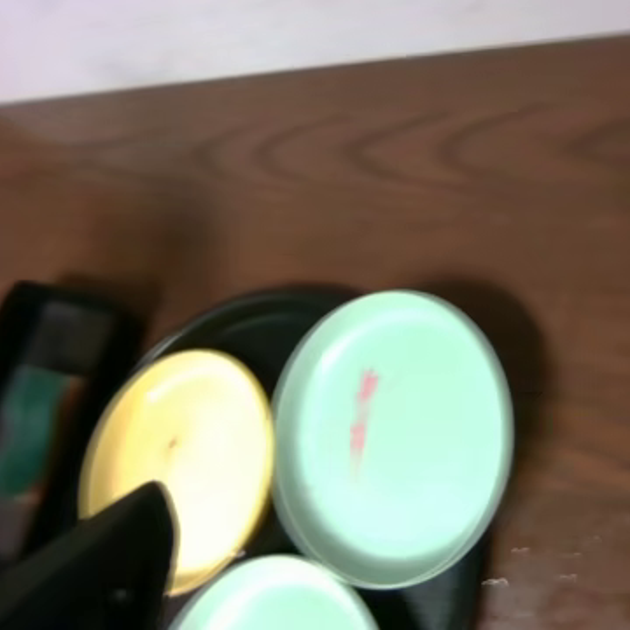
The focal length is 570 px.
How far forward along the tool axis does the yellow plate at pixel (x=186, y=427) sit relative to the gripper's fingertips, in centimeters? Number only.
31.6
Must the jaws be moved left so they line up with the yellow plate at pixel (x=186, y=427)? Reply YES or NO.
YES
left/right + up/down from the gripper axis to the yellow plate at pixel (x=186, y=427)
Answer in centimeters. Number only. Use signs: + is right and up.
[-18.1, -21.1]
